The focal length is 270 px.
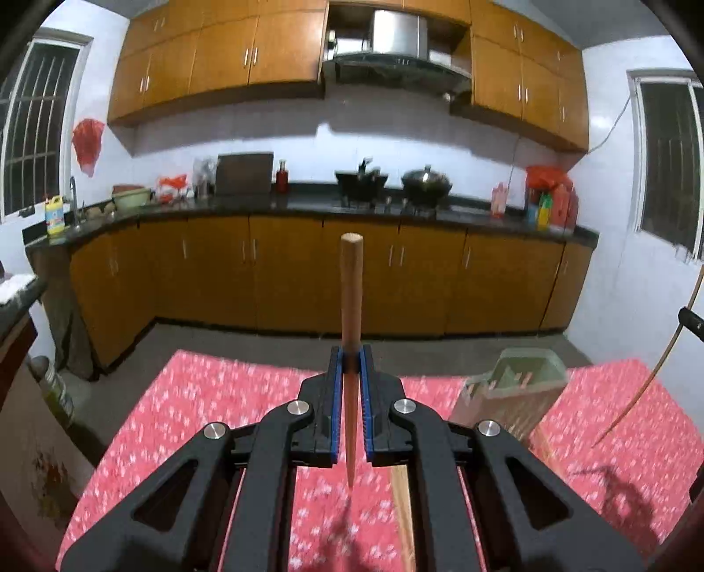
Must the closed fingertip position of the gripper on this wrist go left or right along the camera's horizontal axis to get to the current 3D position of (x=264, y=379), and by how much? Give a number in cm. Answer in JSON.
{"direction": "left", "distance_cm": 13.9}

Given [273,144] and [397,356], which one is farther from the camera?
[273,144]

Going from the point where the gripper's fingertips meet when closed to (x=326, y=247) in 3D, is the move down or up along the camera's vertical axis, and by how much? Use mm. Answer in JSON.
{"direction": "up", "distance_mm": 225}

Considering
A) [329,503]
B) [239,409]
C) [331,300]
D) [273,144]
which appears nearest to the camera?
[329,503]

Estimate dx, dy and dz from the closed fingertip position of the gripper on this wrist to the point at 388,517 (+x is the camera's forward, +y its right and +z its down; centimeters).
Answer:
(8.3, 4.1, 21.8)

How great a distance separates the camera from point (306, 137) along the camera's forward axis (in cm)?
159.9

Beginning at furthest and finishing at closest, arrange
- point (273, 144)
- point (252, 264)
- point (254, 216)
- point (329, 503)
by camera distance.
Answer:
point (273, 144) → point (252, 264) → point (254, 216) → point (329, 503)

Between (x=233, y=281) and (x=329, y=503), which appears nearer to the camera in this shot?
(x=329, y=503)

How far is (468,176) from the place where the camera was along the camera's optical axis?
1724mm

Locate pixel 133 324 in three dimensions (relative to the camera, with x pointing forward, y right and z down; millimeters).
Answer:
(1218, -1293, 231)

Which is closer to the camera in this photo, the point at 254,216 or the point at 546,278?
the point at 254,216

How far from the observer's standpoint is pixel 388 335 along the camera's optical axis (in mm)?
1568

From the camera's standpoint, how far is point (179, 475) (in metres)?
0.043

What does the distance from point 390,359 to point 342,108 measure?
1605mm

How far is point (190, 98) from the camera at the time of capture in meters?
1.178

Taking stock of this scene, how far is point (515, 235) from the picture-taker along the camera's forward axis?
1338 millimetres

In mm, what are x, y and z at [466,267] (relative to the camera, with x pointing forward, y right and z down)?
(1406, 634, -99)

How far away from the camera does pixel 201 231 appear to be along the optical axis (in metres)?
1.258

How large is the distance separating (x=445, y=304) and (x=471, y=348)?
35.1 centimetres

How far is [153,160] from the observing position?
155.1 cm

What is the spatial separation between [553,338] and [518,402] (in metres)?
1.995

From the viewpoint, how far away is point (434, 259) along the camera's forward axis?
1379 millimetres

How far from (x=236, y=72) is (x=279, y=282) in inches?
50.04

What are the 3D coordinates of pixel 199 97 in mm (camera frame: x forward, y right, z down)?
(1197, -956, -1181)

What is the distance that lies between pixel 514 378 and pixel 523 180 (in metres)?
2.088

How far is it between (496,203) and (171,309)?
2.335 metres

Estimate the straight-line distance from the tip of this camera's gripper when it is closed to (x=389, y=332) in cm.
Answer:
146.6
